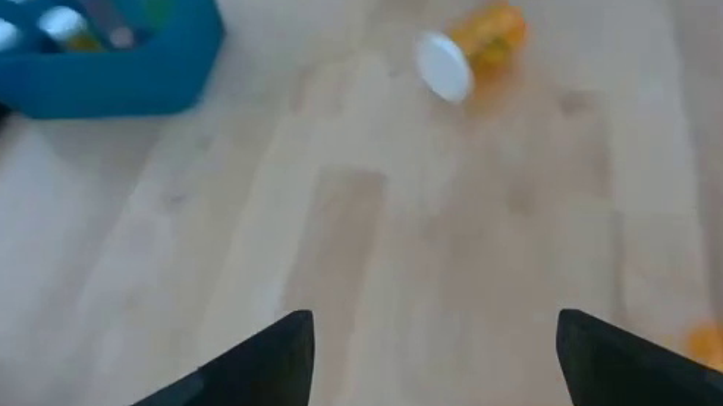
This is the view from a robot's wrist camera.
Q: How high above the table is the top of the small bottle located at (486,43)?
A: It reaches 43 mm.
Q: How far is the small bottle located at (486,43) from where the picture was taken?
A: Maybe 315 mm.
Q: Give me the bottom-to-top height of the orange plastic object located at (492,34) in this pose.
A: It's 39 mm tall.
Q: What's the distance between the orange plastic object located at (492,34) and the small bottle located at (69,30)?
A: Roughly 307 mm in a straight line.
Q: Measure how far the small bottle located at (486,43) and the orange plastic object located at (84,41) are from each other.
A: Best guess: 303 mm.
